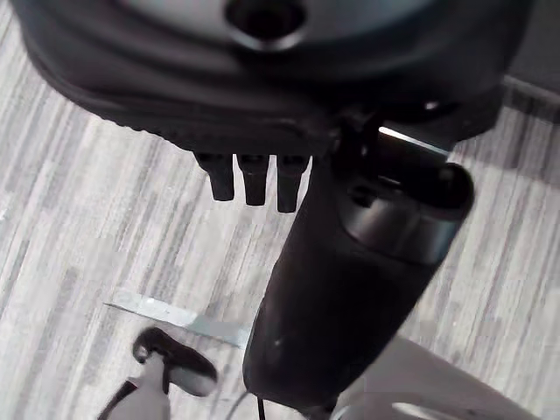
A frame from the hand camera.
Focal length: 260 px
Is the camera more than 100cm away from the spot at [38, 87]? no
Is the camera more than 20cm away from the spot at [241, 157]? no
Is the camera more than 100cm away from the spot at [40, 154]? no
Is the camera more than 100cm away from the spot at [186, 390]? no
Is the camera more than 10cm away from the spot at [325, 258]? no
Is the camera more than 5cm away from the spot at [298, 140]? yes
